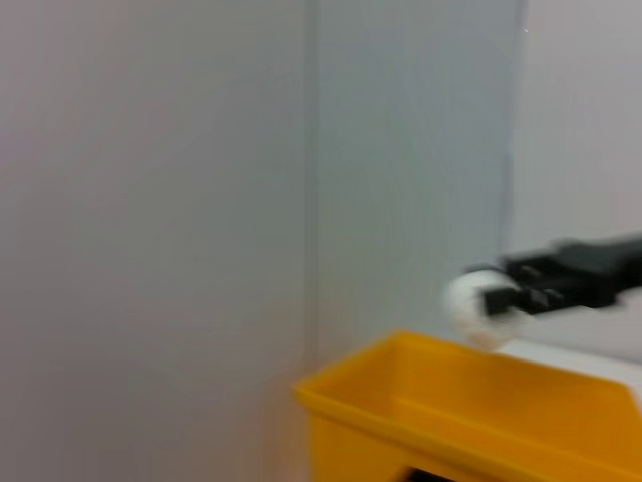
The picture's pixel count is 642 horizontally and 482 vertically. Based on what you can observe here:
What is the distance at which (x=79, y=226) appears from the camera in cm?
32.6

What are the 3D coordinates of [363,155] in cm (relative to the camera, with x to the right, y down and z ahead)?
(4.1, -7.5, 51.1)

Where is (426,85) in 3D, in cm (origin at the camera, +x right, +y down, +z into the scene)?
(10.6, -14.9, 57.8)

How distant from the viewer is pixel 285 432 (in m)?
0.475

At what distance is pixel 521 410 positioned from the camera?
0.487 m

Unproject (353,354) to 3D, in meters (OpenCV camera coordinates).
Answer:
(0.034, 0.097, 0.537)

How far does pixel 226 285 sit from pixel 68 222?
11.7cm

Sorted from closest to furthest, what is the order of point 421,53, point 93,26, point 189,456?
1. point 93,26
2. point 189,456
3. point 421,53

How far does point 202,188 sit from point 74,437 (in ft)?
0.523

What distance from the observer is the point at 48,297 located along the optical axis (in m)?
0.318

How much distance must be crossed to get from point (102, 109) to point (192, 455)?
22.6 cm

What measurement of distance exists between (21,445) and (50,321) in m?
0.064

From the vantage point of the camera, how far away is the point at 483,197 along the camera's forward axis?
2.344 feet

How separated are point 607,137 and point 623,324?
0.759ft

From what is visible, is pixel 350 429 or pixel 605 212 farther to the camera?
pixel 605 212

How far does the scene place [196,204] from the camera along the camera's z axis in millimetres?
381

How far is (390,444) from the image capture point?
39.3 centimetres

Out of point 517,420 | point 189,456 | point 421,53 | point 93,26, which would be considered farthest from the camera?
point 421,53

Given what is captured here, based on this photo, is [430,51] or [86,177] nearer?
[86,177]

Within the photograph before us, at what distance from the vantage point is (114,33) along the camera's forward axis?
329mm

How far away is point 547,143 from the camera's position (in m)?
0.765

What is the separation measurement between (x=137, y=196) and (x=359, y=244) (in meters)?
0.225

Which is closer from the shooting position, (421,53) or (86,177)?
(86,177)
